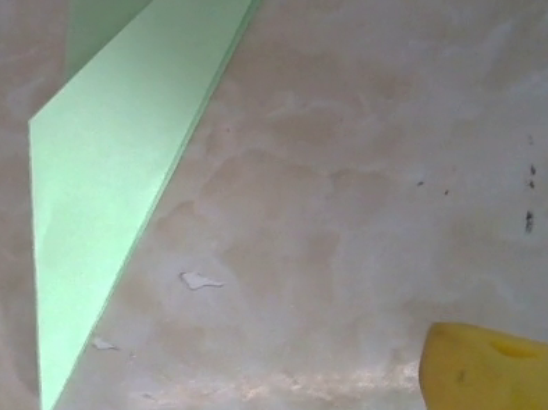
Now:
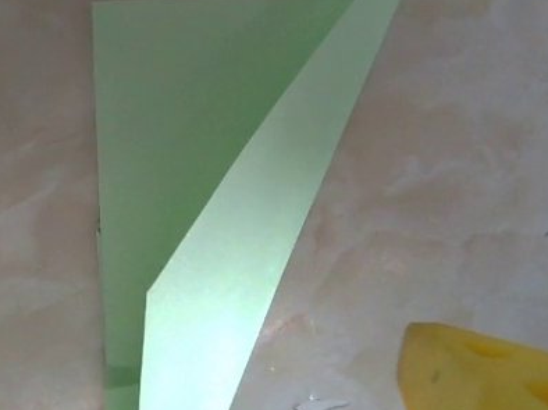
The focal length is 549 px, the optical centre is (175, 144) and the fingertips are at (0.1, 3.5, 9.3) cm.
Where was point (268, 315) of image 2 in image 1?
[163, 195]
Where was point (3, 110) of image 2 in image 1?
[23, 26]
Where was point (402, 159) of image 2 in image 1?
[281, 92]
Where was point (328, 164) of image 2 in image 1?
[215, 85]
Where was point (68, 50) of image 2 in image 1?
out of view
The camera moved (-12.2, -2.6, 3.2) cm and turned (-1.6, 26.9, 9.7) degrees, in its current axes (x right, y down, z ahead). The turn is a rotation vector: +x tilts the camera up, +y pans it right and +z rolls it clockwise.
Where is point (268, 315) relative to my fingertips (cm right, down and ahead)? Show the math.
Same point in image 1: (163, 195)
Lens distortion: small
With the camera's turn undone = (163, 195) rotated by (1.6, -26.9, -9.7) degrees = (-108, 210)
Disparity in x = -108 - 268 = -376 px
Pixels from centre = -108 - 175 = -283 px
Depth = (focal length * move right - pixels from centre * move ahead) / disparity = (549 * (-12.2) - (-283) * 3.2) / (-376) = (-6697.8 - (-905.6)) / (-376) = -5792.2 / (-376) = 15.4 cm
Right of the camera = (x - centre x) * depth / focal length = (268 - 175) * 15.4 / 549 = 2.6 cm
Down from the camera = (y - centre y) * depth / focal length = (315 - 144) * 15.4 / 549 = 4.8 cm
Offset = (right, down, depth) - fingertips = (2.6, 4.8, 15.4) - (0.1, 3.5, 9.3) = (2.5, 1.3, 6.1) cm
Would closing now pinch that exact spot? no
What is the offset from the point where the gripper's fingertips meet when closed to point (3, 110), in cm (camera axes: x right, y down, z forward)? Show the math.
Same point in image 1: (23, 26)
Lens distortion: small
With the camera's turn undone = (23, 26) rotated by (1.6, -26.9, -9.7) degrees = (-356, 33)
Disparity in x = -356 - 3 = -359 px
Pixels from centre = -356 - 175 = -531 px
Depth = (focal length * move right - pixels from centre * move ahead) / disparity = (549 * (-12.2) - (-531) * 3.2) / (-359) = (-6697.8 - (-1699.2)) / (-359) = -4998.6 / (-359) = 13.9 cm
Right of the camera = (x - centre x) * depth / focal length = (3 - 175) * 13.9 / 549 = -4.4 cm
Down from the camera = (y - centre y) * depth / focal length = (110 - 144) * 13.9 / 549 = -0.9 cm
Offset = (right, down, depth) - fingertips = (-4.4, -0.9, 13.9) - (0.1, 3.5, 9.3) = (-4.5, -4.4, 4.6) cm
Would closing now pinch that exact spot? no
